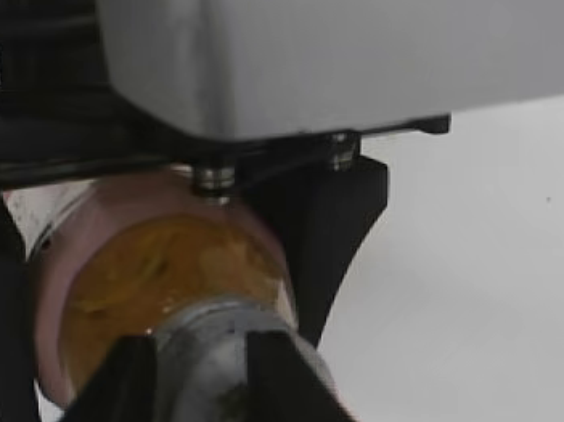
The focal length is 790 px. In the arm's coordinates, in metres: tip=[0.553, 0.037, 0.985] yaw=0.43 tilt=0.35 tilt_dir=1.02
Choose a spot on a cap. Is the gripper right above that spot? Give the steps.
Cap: at (211, 414)
Going straight down, the gripper lands at: (205, 397)
Error right in the picture ≈ -0.001 m
Error up in the picture ≈ 0.002 m
Picture right, in the arm's axes = (cos(yaw), sin(yaw)) = (cos(0.43), sin(0.43)) = (0.909, 0.417)
Picture up, in the arm's axes = (-sin(yaw), cos(yaw)) = (-0.417, 0.909)
Move = error right × picture right + error up × picture up = -0.001 × (0.909, 0.417) + 0.002 × (-0.417, 0.909) = (-0.002, 0.001) m
Goal = tip + move = (0.553, 0.037) + (-0.002, 0.001) = (0.551, 0.038) m
Distance to move = √((-0.002)² + 0.001²) = 0.002 m
Lined up (within 0.02 m)? 0.002 < 0.02, so yes
